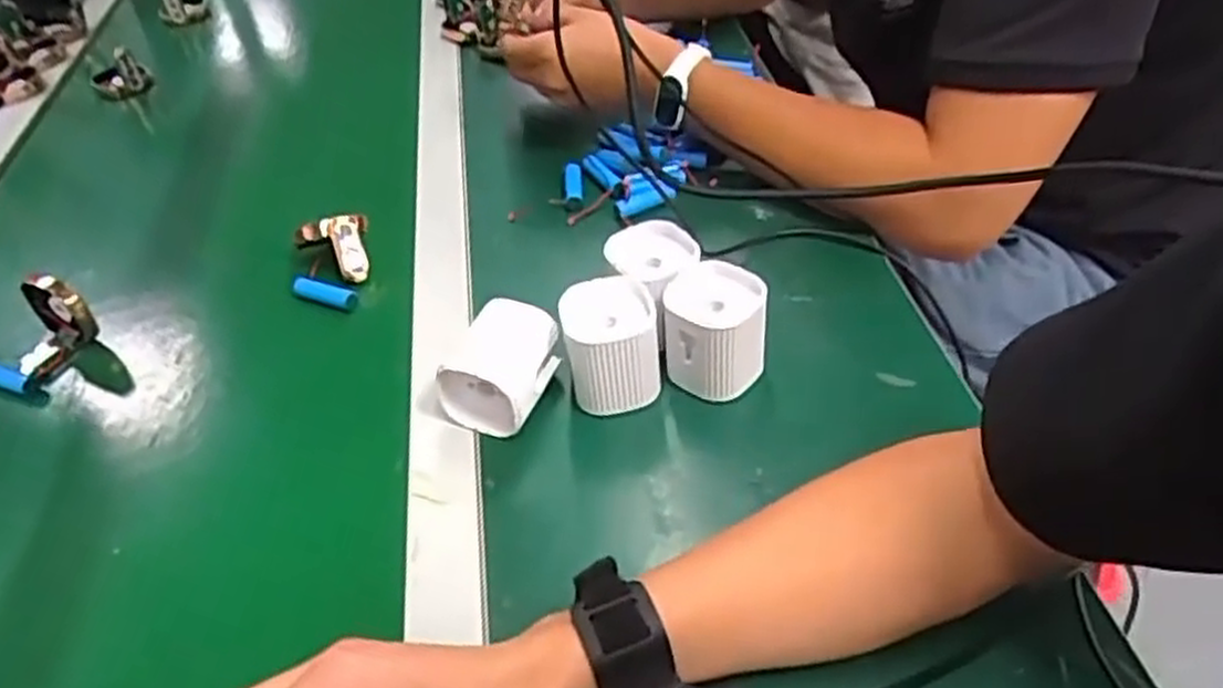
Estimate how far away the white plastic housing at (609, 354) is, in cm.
53.8
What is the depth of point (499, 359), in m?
0.515
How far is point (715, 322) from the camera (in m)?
0.504
